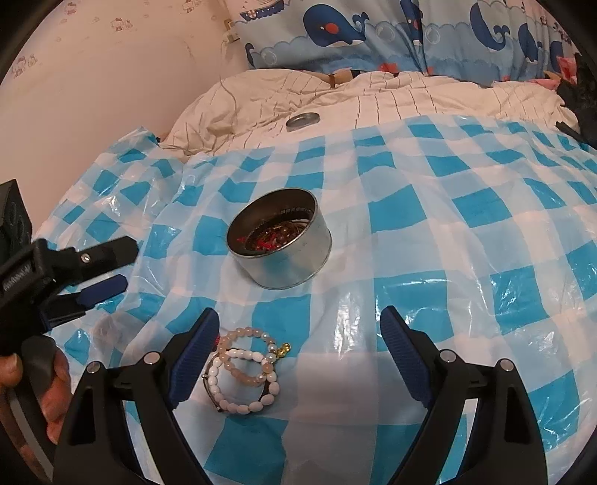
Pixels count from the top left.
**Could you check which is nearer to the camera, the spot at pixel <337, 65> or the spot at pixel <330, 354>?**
the spot at pixel <330, 354>

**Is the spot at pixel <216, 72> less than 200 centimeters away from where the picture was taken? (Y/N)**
Y

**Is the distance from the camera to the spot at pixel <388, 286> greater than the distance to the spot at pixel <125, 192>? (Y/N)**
N

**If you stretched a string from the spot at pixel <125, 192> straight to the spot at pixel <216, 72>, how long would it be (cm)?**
94.7 centimeters

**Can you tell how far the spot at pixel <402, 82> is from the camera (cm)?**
57.5 centimeters

